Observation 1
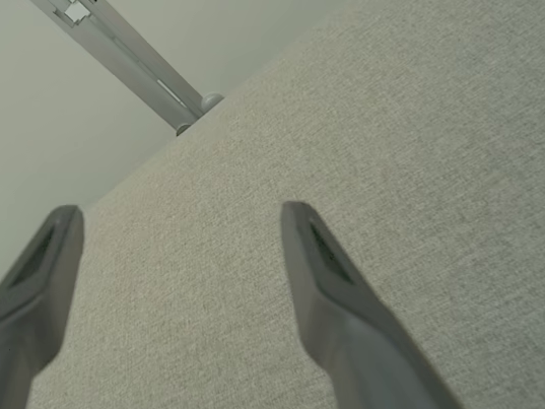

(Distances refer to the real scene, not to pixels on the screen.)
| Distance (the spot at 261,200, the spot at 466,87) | 0.125 metres. |
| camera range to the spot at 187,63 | 0.769 metres. |
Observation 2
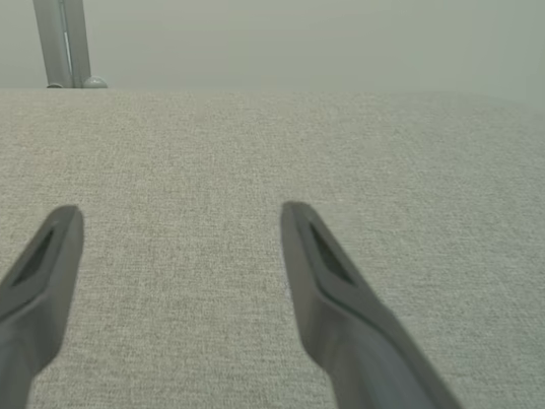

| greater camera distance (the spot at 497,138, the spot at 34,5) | The spot at 34,5. |
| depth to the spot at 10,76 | 0.727 metres. |
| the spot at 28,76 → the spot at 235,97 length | 0.462 metres. |
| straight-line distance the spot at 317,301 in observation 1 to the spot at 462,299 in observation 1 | 0.141 metres. |
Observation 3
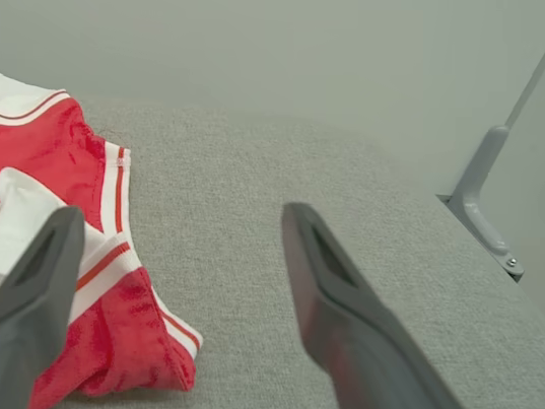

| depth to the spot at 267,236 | 0.315 metres. |
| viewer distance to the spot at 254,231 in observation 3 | 0.315 metres. |
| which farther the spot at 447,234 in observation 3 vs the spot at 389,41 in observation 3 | The spot at 389,41 in observation 3. |
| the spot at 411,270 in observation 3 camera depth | 0.336 metres. |
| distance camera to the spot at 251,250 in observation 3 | 0.299 metres. |
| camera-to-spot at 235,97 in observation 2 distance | 0.455 metres. |
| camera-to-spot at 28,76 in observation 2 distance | 0.733 metres. |
